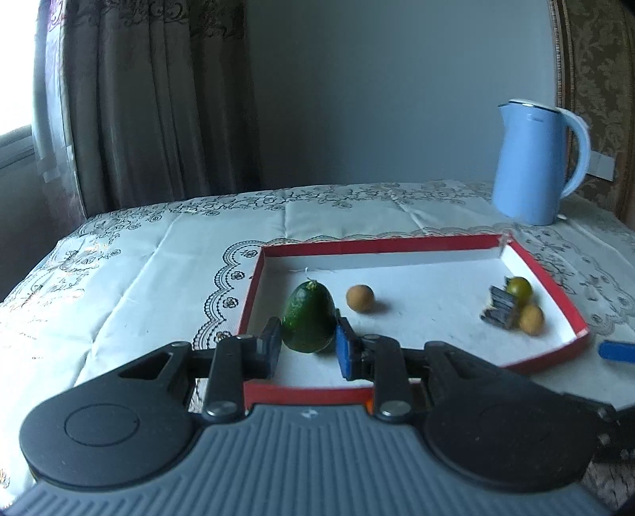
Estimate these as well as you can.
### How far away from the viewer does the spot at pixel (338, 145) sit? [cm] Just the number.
118.4

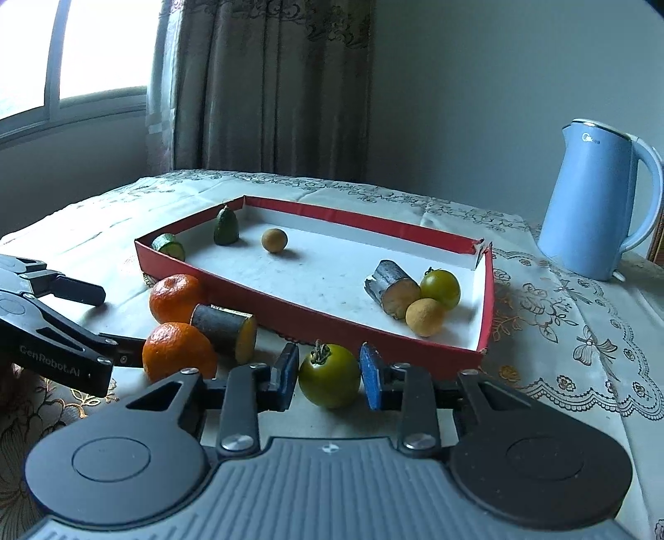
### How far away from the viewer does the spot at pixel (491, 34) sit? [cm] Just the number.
80.0

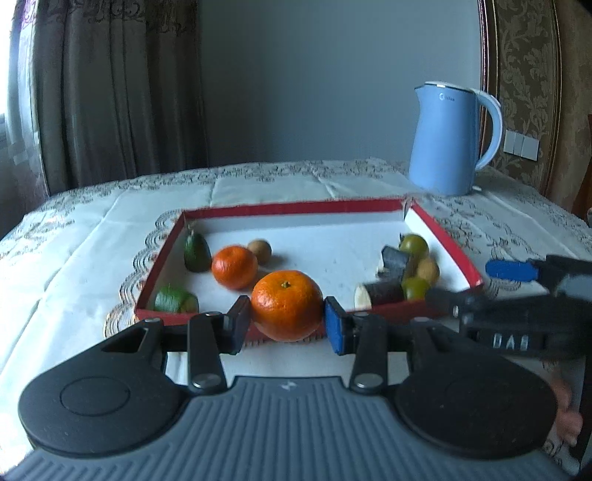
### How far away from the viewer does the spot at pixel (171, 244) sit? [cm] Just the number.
29.4

